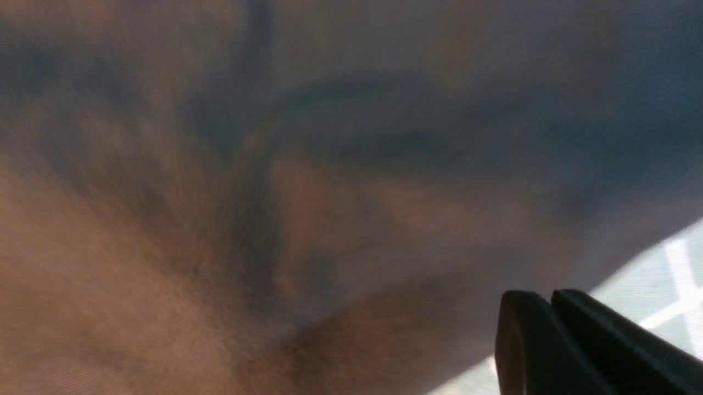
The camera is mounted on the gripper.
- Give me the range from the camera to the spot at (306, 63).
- Around 164 mm
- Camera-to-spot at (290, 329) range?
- Around 180 mm
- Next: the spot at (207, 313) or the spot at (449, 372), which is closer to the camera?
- The spot at (207, 313)
